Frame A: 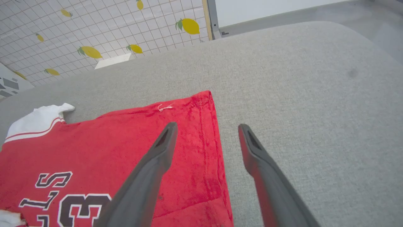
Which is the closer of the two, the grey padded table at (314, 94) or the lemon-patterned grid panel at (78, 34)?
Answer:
The grey padded table
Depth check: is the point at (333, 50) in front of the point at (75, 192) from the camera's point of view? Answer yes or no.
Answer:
No
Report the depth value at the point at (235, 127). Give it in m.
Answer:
0.22 m
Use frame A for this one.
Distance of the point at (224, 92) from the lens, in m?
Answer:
0.26 m
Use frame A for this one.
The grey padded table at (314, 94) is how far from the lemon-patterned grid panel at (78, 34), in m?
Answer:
1.05 m
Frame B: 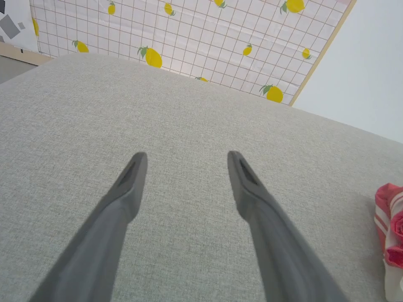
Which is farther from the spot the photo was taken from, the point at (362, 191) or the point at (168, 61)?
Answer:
The point at (168, 61)
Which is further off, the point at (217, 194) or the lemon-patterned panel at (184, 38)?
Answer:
The lemon-patterned panel at (184, 38)
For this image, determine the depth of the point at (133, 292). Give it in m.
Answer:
0.14 m
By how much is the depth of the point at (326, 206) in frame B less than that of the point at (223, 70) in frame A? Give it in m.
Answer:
0.04 m
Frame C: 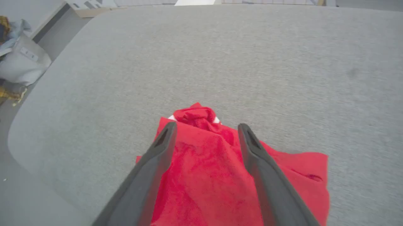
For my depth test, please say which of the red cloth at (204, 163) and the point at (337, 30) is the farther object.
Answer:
The point at (337, 30)
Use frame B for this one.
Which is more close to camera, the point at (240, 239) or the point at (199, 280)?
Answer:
The point at (199, 280)
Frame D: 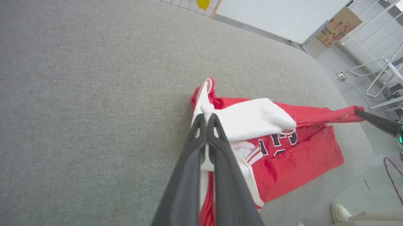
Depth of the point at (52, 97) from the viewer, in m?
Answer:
0.16 m
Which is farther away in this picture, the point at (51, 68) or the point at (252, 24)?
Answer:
The point at (252, 24)
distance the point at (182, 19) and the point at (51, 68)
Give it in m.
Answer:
0.26 m
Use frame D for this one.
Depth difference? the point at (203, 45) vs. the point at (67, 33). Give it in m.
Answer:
0.11 m
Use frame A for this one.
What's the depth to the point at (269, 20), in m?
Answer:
0.96 m
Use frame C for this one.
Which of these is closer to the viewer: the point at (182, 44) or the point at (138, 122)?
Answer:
The point at (138, 122)
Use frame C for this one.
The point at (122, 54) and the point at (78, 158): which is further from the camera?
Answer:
The point at (122, 54)
